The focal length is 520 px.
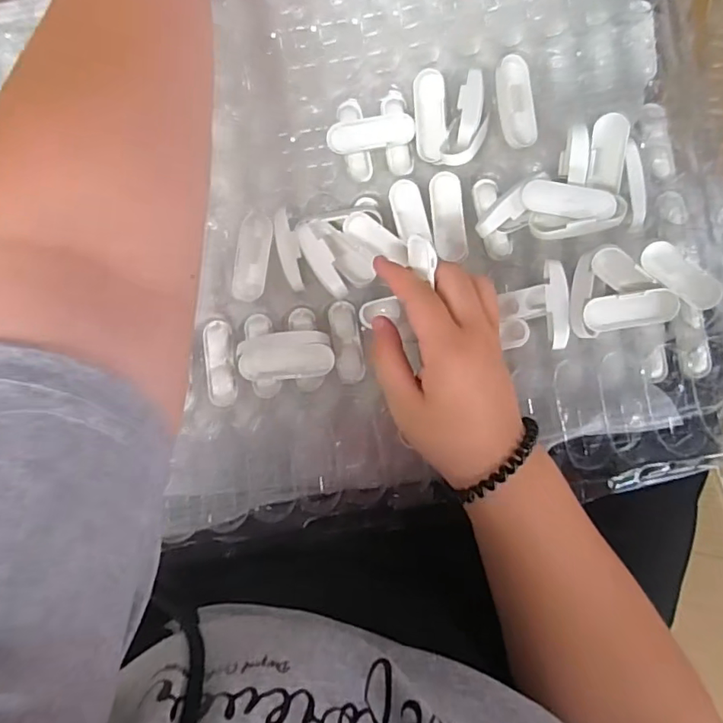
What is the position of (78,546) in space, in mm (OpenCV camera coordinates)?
(-84, 53, 177)

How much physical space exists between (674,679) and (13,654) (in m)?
0.355

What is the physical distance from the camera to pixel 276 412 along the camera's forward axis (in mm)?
401

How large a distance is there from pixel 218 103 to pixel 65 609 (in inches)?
13.80

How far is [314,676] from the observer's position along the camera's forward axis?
26.1 cm

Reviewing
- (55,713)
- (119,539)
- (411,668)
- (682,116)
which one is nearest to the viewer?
(55,713)

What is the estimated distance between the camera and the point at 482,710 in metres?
0.272

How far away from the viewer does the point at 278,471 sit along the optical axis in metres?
0.399

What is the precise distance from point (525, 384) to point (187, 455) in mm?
254

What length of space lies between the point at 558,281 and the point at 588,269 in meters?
0.022

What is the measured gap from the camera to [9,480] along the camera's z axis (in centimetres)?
16.9

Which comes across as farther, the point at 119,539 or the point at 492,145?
the point at 492,145

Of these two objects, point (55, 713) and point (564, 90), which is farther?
point (564, 90)

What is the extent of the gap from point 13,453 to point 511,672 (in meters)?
0.323

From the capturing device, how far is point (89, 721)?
17.7 centimetres

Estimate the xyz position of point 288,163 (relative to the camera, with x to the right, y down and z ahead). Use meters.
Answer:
(-0.056, -0.163, 0.406)

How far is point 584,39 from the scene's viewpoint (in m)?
0.349

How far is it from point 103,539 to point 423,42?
37.8 cm

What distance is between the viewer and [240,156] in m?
0.407

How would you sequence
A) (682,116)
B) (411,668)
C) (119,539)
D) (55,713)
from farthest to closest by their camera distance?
(682,116)
(411,668)
(119,539)
(55,713)

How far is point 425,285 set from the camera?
0.313 m

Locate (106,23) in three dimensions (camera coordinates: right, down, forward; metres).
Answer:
(-0.116, -0.157, 0.231)

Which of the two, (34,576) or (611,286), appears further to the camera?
(611,286)
